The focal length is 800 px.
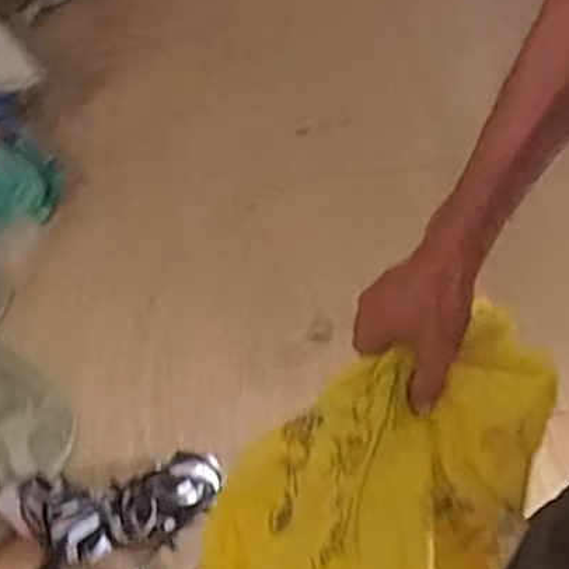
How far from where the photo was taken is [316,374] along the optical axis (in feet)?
4.37

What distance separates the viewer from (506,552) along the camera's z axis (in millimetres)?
647

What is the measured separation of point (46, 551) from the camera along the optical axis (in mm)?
1115

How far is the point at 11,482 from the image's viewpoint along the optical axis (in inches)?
47.45

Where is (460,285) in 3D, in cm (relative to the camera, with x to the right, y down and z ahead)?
(11.4, 0.1, 54.9)

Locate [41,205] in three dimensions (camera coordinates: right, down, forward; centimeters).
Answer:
(-48.8, -15.8, 156.5)

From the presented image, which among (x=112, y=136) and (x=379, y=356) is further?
(x=112, y=136)

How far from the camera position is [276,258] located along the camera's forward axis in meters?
1.56

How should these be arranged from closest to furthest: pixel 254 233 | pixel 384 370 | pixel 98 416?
pixel 384 370, pixel 98 416, pixel 254 233

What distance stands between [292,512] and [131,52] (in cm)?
160.8

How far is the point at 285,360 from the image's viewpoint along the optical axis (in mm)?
1354

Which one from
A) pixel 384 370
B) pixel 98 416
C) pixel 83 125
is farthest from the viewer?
pixel 83 125

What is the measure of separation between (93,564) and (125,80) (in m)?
1.21

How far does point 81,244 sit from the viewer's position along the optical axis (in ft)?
5.11

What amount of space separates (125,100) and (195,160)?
0.27 metres

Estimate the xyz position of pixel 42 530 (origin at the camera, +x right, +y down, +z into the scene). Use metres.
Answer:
(-0.355, 0.361, 1.121)

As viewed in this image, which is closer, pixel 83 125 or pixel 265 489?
pixel 265 489

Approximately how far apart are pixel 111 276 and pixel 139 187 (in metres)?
0.26

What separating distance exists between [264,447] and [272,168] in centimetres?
109.5

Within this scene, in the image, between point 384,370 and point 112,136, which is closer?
point 384,370

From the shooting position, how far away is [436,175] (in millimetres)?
1608

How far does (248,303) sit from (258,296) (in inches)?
1.02

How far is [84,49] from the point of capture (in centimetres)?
191.5
